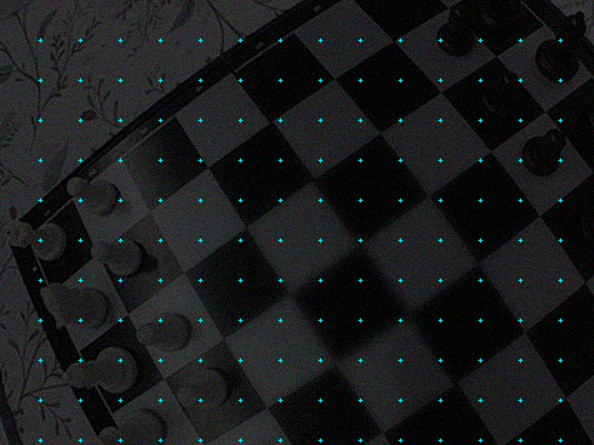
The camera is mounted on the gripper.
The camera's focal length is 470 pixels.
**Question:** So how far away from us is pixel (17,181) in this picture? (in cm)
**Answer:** About 23.3 cm.

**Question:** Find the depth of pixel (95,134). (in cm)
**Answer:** About 22.7 cm.

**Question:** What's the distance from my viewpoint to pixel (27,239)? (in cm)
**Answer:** About 17.7 cm.

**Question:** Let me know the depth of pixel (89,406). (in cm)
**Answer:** About 18.1 cm.

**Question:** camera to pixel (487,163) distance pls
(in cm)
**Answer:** About 17.0 cm.

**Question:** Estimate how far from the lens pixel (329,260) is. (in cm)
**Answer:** About 17.4 cm.

